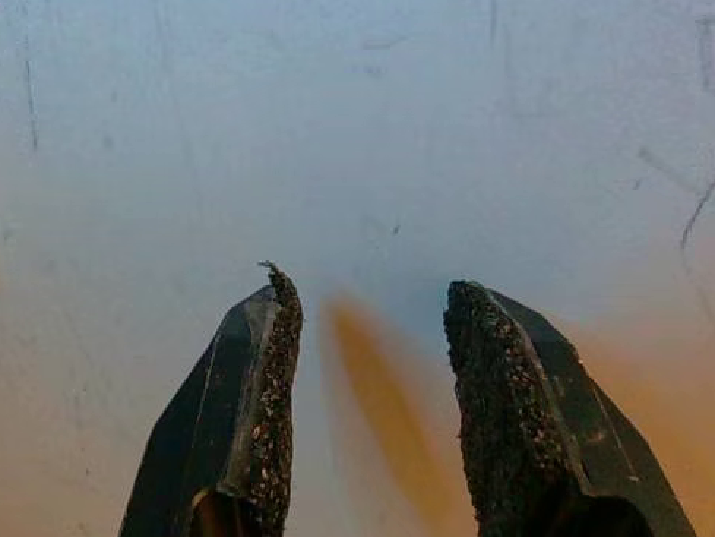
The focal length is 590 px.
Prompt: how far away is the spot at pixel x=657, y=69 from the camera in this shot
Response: It's 9.6 cm away.

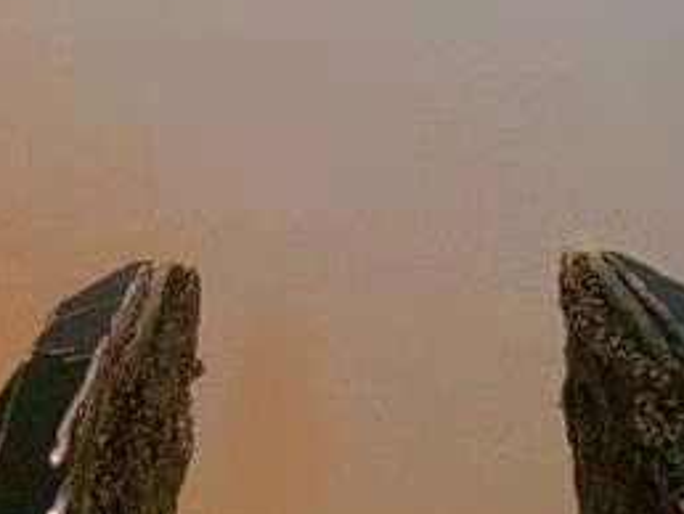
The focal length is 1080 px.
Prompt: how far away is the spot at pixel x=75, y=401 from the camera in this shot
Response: It's 8.4 cm away.

